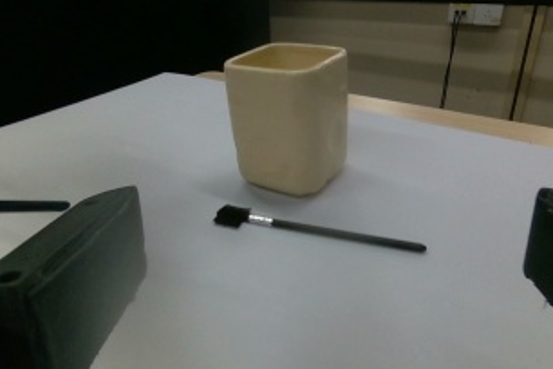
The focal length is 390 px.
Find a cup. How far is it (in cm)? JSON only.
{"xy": [288, 114], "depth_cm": 29.2}
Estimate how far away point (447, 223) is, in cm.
29.6
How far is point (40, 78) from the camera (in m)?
0.849
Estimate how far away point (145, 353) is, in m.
0.214
